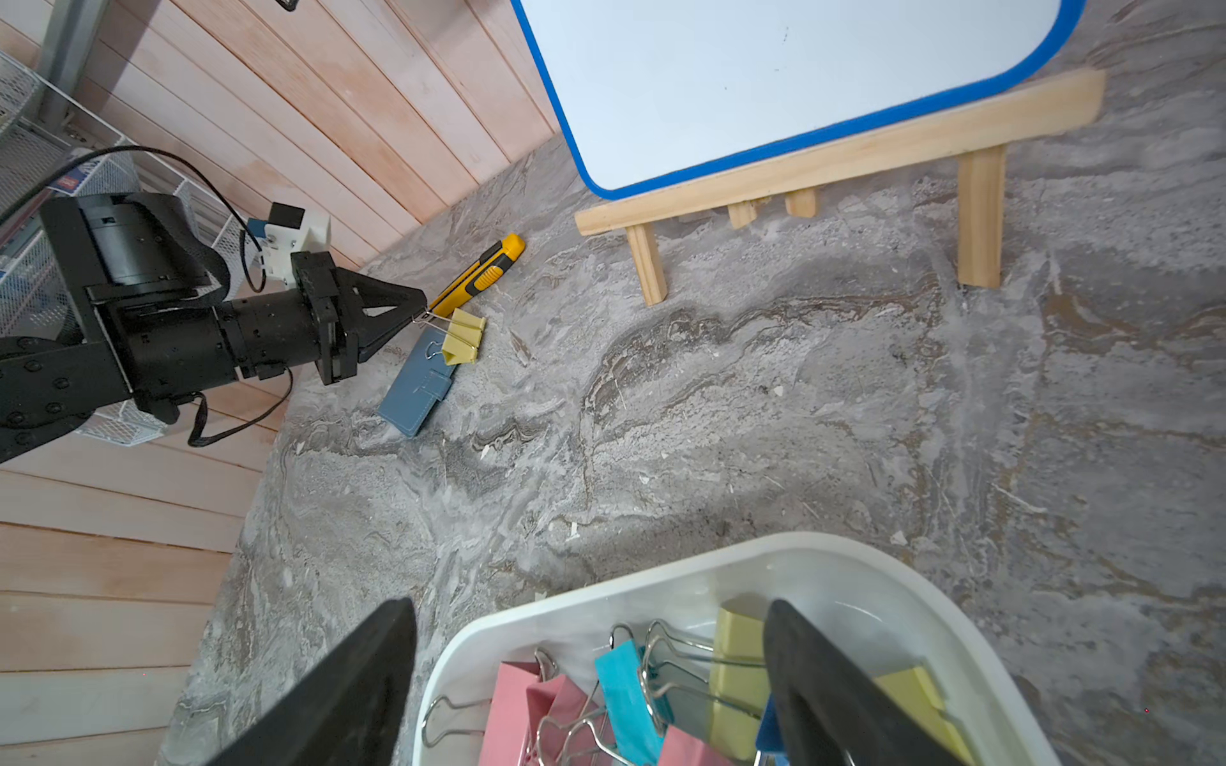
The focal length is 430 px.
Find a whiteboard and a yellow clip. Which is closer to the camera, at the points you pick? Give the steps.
Whiteboard: pixel (691, 89), depth ≈ 21.4 cm
Yellow clip: pixel (466, 328), depth ≈ 44.2 cm
Depths: 21.4 < 44.2
Closer: whiteboard
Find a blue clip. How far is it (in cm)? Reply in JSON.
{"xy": [419, 389], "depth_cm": 45.1}
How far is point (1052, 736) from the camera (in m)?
0.15
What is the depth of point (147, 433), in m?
0.56
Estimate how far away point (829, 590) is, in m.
0.19
